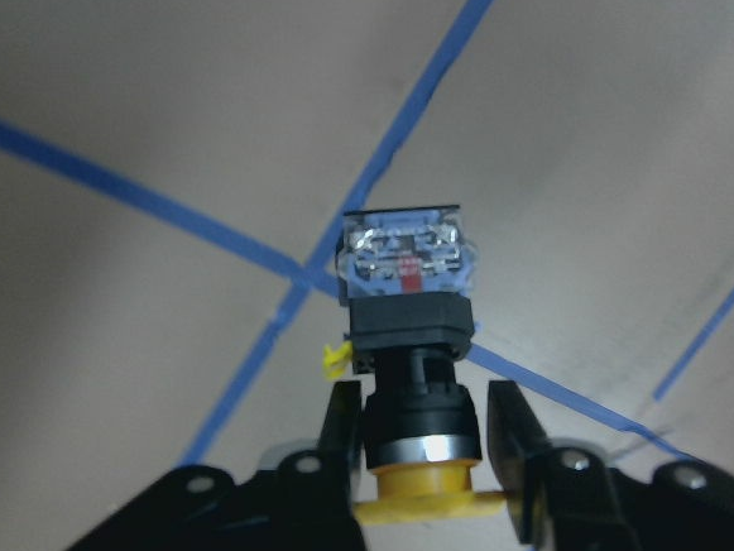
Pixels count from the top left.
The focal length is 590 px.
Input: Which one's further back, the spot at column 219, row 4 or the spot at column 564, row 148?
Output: I'd go with the spot at column 564, row 148.
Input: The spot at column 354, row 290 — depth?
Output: I'd say 149 mm.
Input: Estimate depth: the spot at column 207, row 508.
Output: Depth: 101 mm.
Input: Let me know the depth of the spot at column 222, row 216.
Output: 243 mm, roughly.
